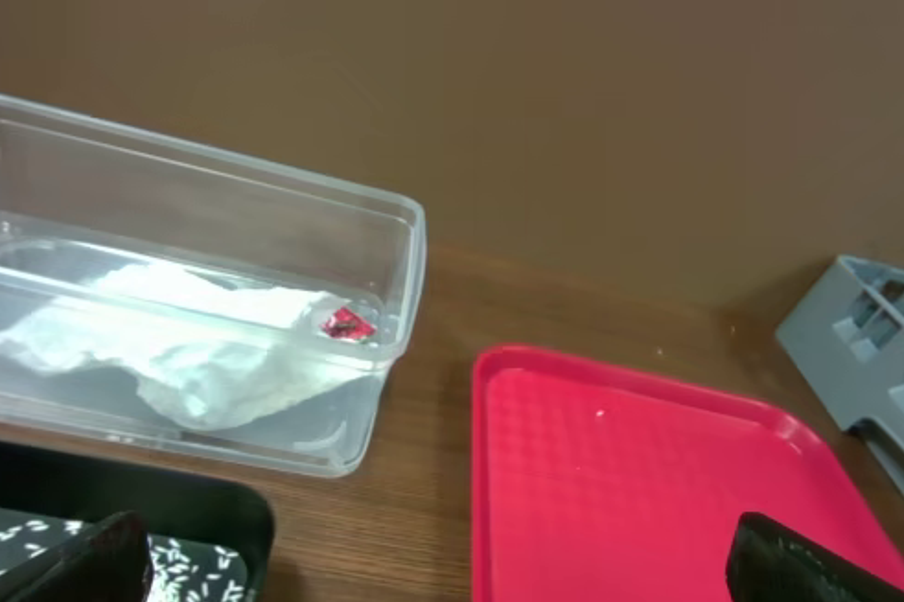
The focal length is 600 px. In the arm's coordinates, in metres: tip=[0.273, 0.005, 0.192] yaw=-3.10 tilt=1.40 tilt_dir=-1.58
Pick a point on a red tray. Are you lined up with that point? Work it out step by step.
Red tray: pixel (625, 457)
Spot straight below the gripper: below the picture
Offset right in the picture ≈ 0.187 m
Offset up in the picture ≈ 0.234 m
Picture right, in the arm's axes = (cos(yaw), sin(yaw)) = (cos(-3.10), sin(-3.10)) = (-0.999, -0.042)
Picture up, in the arm's axes = (-sin(yaw), cos(yaw)) = (0.042, -0.999)
Move = offset right × picture right + offset up × picture up = 0.187 × (-0.999, -0.042) + 0.234 × (0.042, -0.999) = (-0.177, -0.242) m
New position = tip + move = (0.273, 0.005) + (-0.177, -0.242) = (0.096, -0.237) m
Length of the move = √((-0.177)² + (-0.242)²) = 0.300 m
Lined up (within 0.02 m)? 0.300 ≥ 0.02, so no
